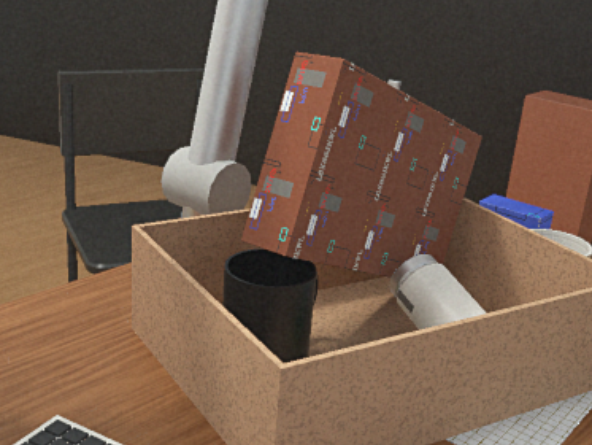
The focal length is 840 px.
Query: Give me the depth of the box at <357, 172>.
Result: 818 millimetres
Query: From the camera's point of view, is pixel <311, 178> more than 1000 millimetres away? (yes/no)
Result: no
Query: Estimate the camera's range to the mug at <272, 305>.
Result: 780 millimetres
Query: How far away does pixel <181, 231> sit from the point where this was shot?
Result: 881 millimetres
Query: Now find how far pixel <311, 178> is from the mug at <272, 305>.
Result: 124 millimetres
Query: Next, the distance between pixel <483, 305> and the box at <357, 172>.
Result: 286 millimetres
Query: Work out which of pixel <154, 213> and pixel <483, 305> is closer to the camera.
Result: pixel <483, 305>
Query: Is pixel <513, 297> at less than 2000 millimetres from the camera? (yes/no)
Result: yes
